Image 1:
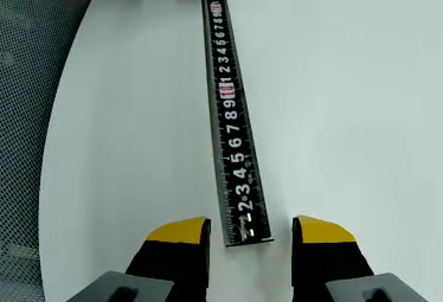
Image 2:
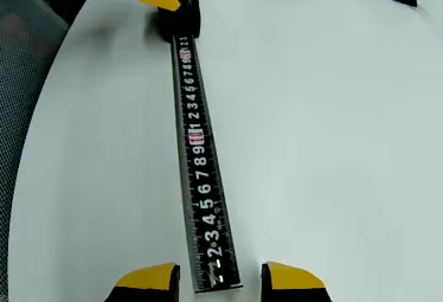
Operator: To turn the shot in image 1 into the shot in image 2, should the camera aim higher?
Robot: yes
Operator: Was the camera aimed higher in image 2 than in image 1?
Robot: yes
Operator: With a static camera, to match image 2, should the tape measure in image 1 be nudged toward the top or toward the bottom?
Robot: toward the bottom
